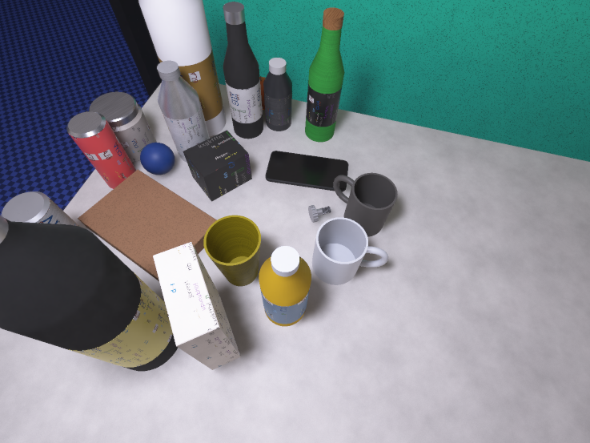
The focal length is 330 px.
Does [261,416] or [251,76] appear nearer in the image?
[261,416]

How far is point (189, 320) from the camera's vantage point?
305 millimetres

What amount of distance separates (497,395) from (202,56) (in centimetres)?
65.1

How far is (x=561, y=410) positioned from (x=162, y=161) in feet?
2.254

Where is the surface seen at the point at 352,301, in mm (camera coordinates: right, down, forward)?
(87, 120, 492)

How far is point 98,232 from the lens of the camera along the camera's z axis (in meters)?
0.507

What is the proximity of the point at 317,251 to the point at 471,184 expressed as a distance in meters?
0.357

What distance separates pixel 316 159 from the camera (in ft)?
2.041

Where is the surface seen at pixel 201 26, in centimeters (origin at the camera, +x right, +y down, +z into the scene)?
(-13.9, -29.2, 49.3)

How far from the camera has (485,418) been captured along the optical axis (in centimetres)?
41.8

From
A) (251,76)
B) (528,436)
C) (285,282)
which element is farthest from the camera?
(251,76)

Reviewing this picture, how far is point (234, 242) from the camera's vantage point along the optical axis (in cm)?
48.7

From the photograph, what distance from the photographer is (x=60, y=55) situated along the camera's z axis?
1.946 metres

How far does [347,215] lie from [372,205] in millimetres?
67

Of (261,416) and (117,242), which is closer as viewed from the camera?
(261,416)

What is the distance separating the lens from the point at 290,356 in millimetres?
452

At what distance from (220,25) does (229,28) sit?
44.8 cm

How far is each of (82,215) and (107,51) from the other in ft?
6.347

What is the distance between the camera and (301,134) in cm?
66.7

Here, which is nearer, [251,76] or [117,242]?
[117,242]

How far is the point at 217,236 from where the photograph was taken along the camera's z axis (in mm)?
452

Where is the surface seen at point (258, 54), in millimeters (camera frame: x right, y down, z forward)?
(-98, -459, 901)

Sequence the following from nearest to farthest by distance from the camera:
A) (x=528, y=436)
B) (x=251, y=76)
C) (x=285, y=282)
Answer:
(x=285, y=282)
(x=528, y=436)
(x=251, y=76)
